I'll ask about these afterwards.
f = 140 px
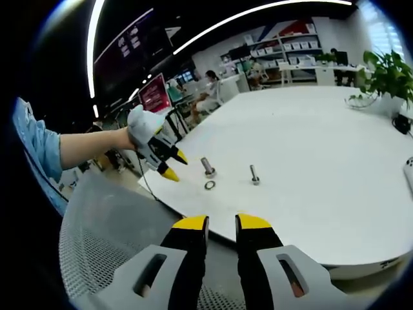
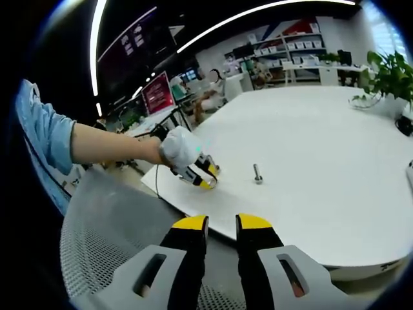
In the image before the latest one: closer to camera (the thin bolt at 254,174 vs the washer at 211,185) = thin bolt
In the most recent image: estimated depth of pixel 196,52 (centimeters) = 428.4
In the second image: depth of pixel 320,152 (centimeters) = 31.7
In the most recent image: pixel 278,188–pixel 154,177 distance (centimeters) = 51.1
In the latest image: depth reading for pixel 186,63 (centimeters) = 442.5
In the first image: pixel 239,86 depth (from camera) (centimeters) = 388.4
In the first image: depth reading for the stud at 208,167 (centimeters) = 42.3
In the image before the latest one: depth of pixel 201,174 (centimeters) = 46.1
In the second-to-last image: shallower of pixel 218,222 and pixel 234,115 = pixel 218,222
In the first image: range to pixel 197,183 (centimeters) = 43.2
